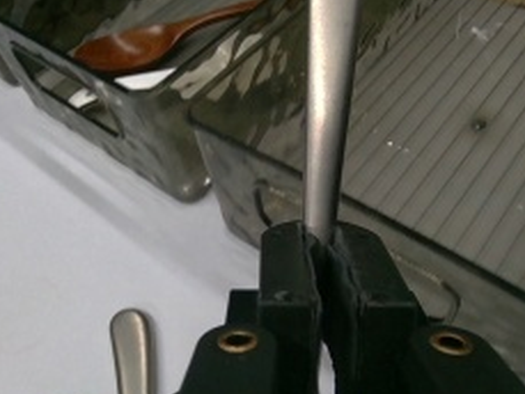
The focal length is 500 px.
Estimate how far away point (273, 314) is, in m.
0.07
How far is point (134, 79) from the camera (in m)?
0.30
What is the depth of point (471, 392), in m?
0.06
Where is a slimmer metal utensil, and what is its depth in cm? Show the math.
Position in the image: (131, 344)
Edge pixels: (116, 366), (153, 362)
Size in pixels = √((153 - 116)² + (366 - 362)²) = 37 px
Real size ≈ 1.6 cm
Distance from the camera = focal length × real size / size in pixels = 500 × 1.6 / 37 = 21.6 cm
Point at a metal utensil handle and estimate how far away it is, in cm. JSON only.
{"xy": [324, 104], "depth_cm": 8.4}
